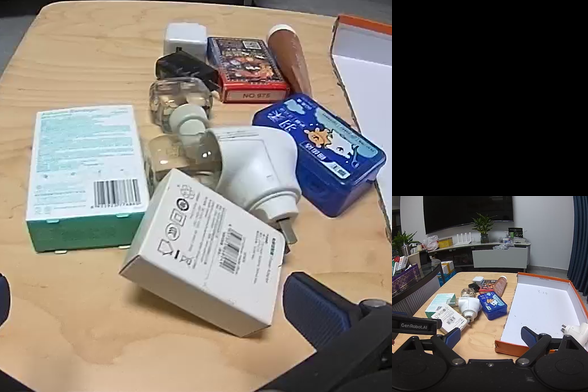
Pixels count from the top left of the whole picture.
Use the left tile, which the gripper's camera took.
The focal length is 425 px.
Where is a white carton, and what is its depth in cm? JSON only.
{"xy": [207, 252], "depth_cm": 19.8}
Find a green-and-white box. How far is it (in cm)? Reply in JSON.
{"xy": [87, 178], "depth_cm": 24.5}
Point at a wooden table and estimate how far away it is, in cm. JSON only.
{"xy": [65, 321], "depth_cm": 21.8}
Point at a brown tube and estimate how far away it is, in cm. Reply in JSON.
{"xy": [289, 59], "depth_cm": 35.7}
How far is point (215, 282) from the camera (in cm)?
19.2
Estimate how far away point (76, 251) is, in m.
0.248
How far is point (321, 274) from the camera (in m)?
0.235
